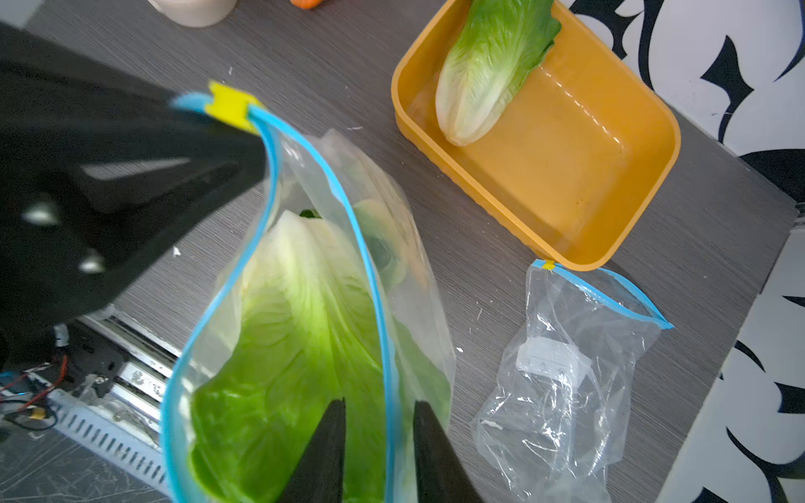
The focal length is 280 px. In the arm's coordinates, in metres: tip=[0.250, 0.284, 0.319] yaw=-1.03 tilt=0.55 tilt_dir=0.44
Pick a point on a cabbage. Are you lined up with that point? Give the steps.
Cabbage: pixel (504, 42)
Going straight down, the gripper lands at: (389, 414)
Error right in the image ≈ 0.137 m
Error up in the image ≈ 0.282 m
Image right, in the arm's axes = (cos(yaw), sin(yaw)) = (cos(-1.03), sin(-1.03)) = (0.515, -0.857)
Image up, in the arm's axes = (-sin(yaw), cos(yaw)) = (0.857, 0.515)
Move = error right × image right + error up × image up = 0.137 × (0.515, -0.857) + 0.282 × (0.857, 0.515) = (0.312, 0.028) m
New position = tip + move = (0.250, 0.284) + (0.312, 0.028) = (0.562, 0.312) m
Length of the move = √(0.312² + 0.028²) = 0.313 m
Lined up (within 0.02 m)? 0.313 ≥ 0.02, so no
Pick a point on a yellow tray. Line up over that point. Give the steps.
Yellow tray: pixel (566, 172)
Going straight down, the gripper lands at: (389, 414)
Error right in the image ≈ 0.280 m
Error up in the image ≈ 0.191 m
Image right, in the arm's axes = (cos(yaw), sin(yaw)) = (cos(-1.03), sin(-1.03)) = (0.515, -0.857)
Image up, in the arm's axes = (-sin(yaw), cos(yaw)) = (0.857, 0.515)
Move = error right × image right + error up × image up = 0.280 × (0.515, -0.857) + 0.191 × (0.857, 0.515) = (0.308, -0.142) m
New position = tip + move = (0.250, 0.284) + (0.308, -0.142) = (0.558, 0.142) m
Length of the move = √(0.308² + (-0.142)²) = 0.339 m
Lined up before moving (within 0.02 m)? 0.339 ≥ 0.02, so no
